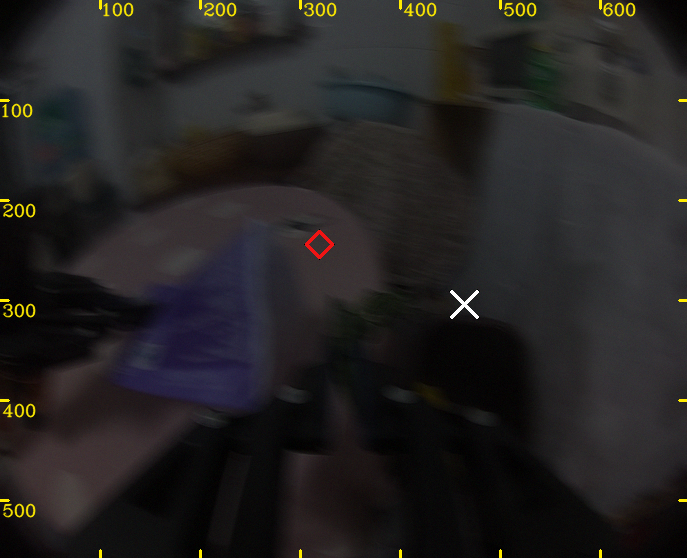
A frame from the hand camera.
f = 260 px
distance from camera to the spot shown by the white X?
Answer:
63.6 centimetres
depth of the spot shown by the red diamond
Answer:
35.3 centimetres
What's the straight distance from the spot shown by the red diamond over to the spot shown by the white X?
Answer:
46.1 centimetres
